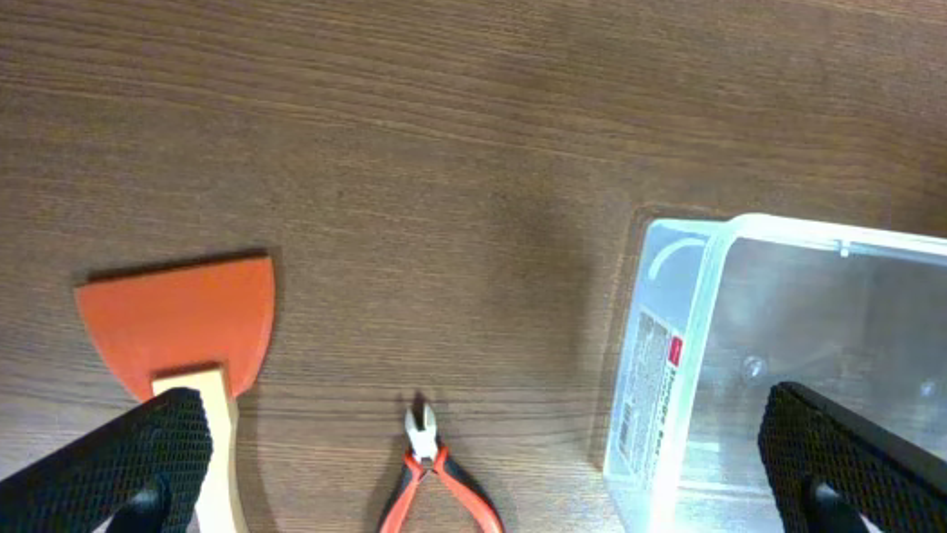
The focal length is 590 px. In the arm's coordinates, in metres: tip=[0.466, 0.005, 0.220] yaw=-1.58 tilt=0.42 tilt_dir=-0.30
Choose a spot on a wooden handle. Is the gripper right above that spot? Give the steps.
Wooden handle: pixel (218, 505)
Going straight down, the gripper lands at: (435, 246)
Offset right in the image: about -0.114 m
Offset up in the image: about -0.134 m
Image right, in the arm's axes = (cos(yaw), sin(yaw)) = (cos(-1.58), sin(-1.58)) = (-0.009, -1.000)
Image up, in the arm's axes = (-sin(yaw), cos(yaw)) = (1.000, -0.009)
Move = offset right * image right + offset up * image up = -0.114 * (-0.009, -1.000) + (-0.134) * (1.000, -0.009) = (-0.133, 0.115) m
New position = tip + move = (0.466, 0.005) + (-0.133, 0.115) = (0.333, 0.120) m
Distance to move = sqrt((-0.133)^2 + 0.115^2) = 0.176 m
Lined up (within 0.02 m)? 0.176 >= 0.02, so no
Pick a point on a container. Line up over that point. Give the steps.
Container: pixel (902, 319)
Going straight down, the gripper lands at: (435, 246)
Offset right in the image: about 0.293 m
Offset up in the image: about -0.048 m
Image right, in the arm's axes = (cos(yaw), sin(yaw)) = (cos(-1.58), sin(-1.58)) = (-0.009, -1.000)
Image up, in the arm's axes = (-sin(yaw), cos(yaw)) = (1.000, -0.009)
Move = offset right * image right + offset up * image up = 0.293 * (-0.009, -1.000) + (-0.048) * (1.000, -0.009) = (-0.051, -0.293) m
New position = tip + move = (0.466, 0.005) + (-0.051, -0.293) = (0.415, -0.288) m
Distance to move = sqrt((-0.051)^2 + (-0.293)^2) = 0.297 m
Lined up to begin with (within 0.02 m)? 0.297 >= 0.02, so no
